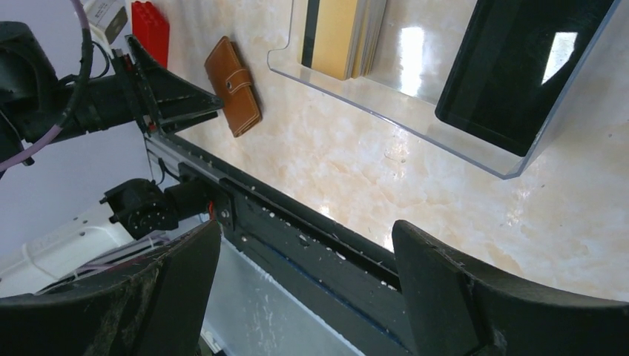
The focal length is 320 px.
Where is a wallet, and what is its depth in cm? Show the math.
Location: (228, 74)
Endpoints: (216, 45), (251, 128)
Span in pixels = sqrt((251 - 216)^2 + (128 - 45)^2) = 90 px
Actual span: about 11.1 cm
Distance = focal length * actual span / span in pixels = 320 * 11.1 / 90 = 39.5 cm
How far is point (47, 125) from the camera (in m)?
0.33
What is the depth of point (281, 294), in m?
0.49
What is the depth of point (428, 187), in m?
0.26
